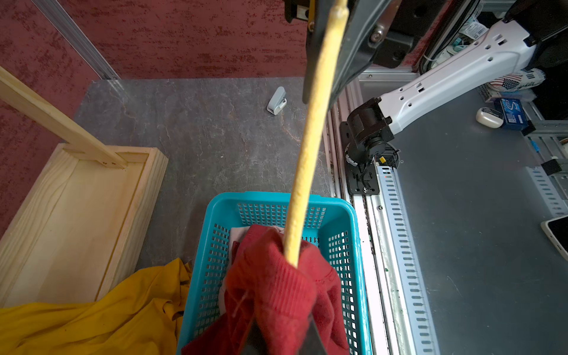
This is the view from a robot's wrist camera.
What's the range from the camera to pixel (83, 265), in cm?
around 40.5 centimeters
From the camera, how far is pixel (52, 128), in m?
around 0.361 meters
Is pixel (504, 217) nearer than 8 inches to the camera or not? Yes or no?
no
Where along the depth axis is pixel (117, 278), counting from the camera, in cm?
around 36.7 centimeters
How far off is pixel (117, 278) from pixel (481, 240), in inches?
around 29.1 inches
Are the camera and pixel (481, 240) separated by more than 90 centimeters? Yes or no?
no
